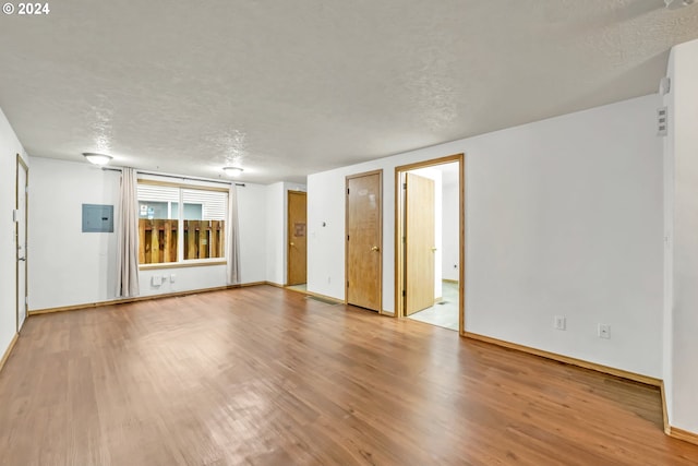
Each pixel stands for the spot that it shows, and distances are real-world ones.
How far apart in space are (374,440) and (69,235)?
5.67 meters

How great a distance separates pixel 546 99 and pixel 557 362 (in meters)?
2.44

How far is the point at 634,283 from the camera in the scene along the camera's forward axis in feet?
8.41

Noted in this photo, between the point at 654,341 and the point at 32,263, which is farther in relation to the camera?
the point at 32,263

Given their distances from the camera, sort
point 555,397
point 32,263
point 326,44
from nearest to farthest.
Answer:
point 326,44
point 555,397
point 32,263

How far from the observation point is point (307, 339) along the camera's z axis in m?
3.52

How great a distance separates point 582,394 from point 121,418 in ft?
11.1

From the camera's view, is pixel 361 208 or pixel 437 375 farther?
pixel 361 208

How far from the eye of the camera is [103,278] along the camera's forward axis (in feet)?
16.8

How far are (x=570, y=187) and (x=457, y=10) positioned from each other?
85.9 inches

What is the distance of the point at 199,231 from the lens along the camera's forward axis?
6.38 metres

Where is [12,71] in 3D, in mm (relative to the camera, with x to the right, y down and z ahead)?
(-2333, -1119, 2080)

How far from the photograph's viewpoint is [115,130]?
3.32m

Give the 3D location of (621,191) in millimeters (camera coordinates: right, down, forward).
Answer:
(2377, -362, 2621)

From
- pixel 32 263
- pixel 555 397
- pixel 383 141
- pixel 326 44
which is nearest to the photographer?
pixel 326 44

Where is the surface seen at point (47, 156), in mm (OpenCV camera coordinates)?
(-4566, -1156, 4543)

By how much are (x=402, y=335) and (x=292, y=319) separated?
5.34 ft

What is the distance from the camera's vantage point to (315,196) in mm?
5957

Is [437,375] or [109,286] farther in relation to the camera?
[109,286]

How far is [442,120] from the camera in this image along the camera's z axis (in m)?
3.05

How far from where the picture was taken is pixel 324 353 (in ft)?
10.3

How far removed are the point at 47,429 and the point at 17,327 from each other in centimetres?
271

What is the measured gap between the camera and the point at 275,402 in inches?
87.8
